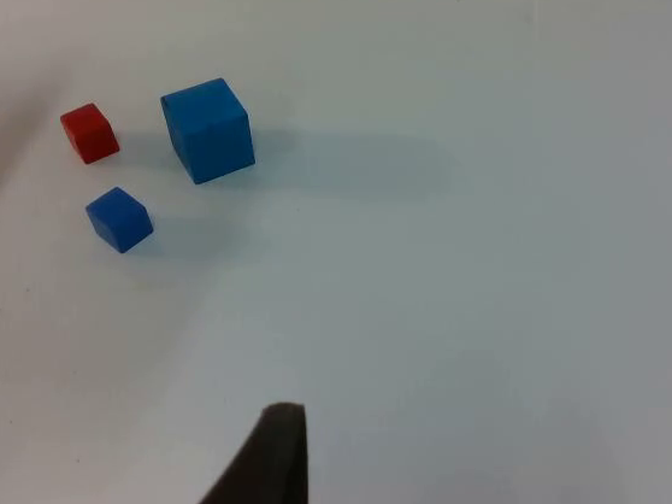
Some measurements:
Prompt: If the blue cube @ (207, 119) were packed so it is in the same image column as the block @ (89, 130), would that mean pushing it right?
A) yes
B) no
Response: B) no

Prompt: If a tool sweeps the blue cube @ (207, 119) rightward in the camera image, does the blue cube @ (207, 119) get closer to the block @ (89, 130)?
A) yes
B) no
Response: B) no

